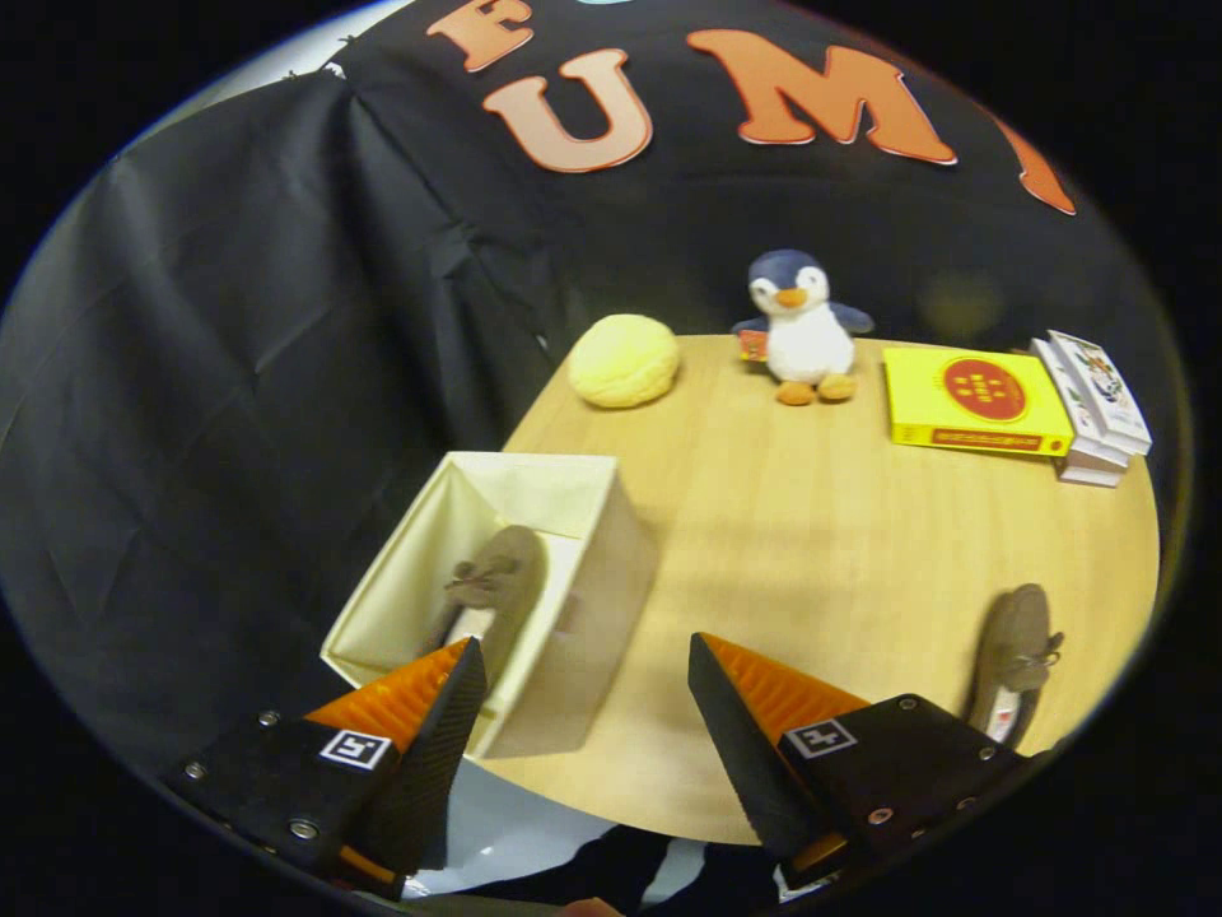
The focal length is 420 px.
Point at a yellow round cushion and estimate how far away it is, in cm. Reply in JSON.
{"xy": [624, 361], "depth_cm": 55.1}
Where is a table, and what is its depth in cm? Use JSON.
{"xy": [833, 548], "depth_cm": 35.4}
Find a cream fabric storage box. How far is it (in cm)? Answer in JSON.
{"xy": [584, 561], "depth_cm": 28.7}
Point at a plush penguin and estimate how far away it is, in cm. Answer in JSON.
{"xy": [805, 329], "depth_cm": 43.5}
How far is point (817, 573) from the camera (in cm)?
34.5
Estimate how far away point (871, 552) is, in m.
0.33
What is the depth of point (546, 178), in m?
0.63
